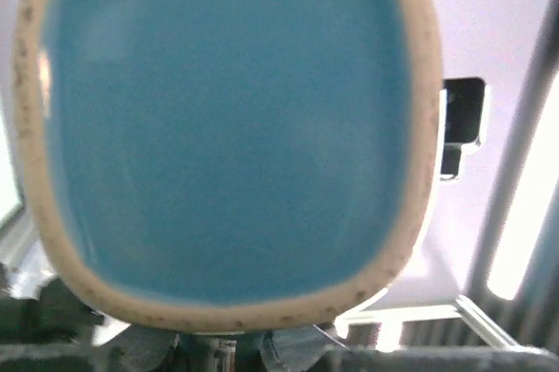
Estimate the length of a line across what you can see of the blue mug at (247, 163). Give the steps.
Real size ~ 7.7 cm
Endpoints: (22, 163), (437, 163)
Size in the image = 437 - 22 = 415 px
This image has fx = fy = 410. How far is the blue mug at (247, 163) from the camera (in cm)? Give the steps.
Depth = focal length * real size / size in the image = 410 * 7.7 / 415 = 7.6 cm
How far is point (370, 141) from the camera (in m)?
0.076
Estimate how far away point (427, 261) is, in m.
0.883
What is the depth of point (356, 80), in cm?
7.3
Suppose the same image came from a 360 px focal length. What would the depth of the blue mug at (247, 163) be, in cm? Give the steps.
Depth = focal length * real size / size in the image = 360 * 7.7 / 415 = 6.7 cm
